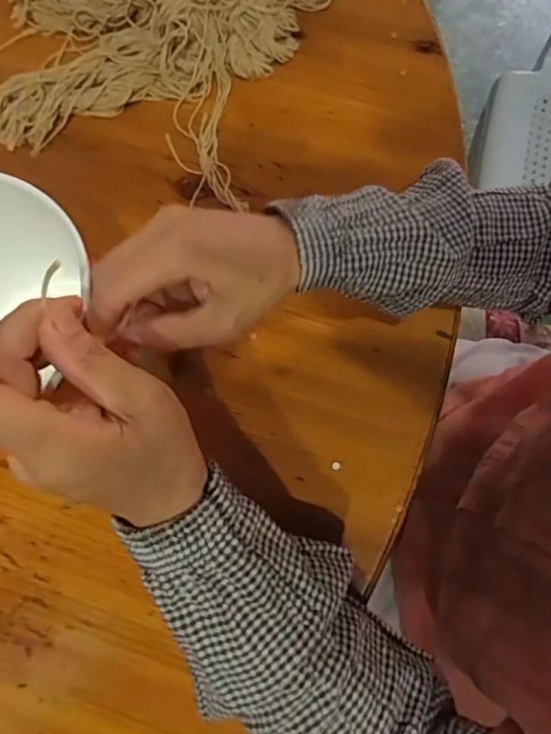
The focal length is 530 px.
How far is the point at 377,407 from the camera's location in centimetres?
38.2

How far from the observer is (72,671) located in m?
0.374

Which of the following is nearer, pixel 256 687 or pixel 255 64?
pixel 256 687

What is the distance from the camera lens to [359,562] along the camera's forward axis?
0.359 m

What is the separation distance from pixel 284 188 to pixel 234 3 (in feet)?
0.532

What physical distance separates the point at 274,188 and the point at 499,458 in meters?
0.293

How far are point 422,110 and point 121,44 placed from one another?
264mm

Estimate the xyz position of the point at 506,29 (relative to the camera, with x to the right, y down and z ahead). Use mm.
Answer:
(625, -915, 1300)

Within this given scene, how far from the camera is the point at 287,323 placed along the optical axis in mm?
403

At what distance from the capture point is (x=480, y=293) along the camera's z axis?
13.97 inches

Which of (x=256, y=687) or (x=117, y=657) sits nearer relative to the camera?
(x=256, y=687)

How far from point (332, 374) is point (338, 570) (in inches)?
5.31

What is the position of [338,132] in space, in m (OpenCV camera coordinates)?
(0.055, -0.203, 0.438)

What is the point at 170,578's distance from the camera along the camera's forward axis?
0.271m

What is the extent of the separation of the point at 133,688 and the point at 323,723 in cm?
13.9

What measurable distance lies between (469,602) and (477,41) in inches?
56.85

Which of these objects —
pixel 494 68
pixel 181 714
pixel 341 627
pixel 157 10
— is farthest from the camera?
pixel 494 68

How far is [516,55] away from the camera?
1.297 m

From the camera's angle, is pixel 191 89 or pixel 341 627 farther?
pixel 191 89

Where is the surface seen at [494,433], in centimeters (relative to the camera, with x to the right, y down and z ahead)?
(21.1, 6.2, 49.7)

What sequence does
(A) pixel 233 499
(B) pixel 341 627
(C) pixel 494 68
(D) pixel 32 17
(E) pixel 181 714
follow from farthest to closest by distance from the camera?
(C) pixel 494 68
(D) pixel 32 17
(E) pixel 181 714
(B) pixel 341 627
(A) pixel 233 499

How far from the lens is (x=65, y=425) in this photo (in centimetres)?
21.2

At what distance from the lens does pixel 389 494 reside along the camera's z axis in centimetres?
36.8
